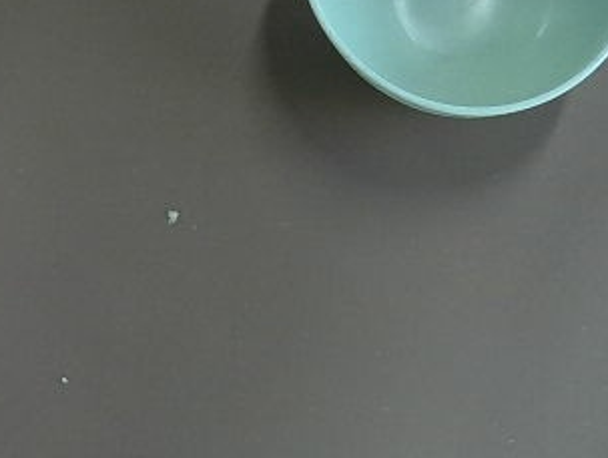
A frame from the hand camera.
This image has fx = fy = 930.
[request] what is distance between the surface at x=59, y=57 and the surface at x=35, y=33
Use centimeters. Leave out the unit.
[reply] 1.5
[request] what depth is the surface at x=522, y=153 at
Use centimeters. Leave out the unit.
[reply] 40.6
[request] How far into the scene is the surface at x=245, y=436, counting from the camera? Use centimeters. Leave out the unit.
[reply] 39.4
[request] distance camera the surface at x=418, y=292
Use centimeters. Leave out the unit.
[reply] 40.0
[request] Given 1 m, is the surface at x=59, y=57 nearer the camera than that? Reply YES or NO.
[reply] YES
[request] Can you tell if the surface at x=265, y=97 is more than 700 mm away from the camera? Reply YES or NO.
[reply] NO
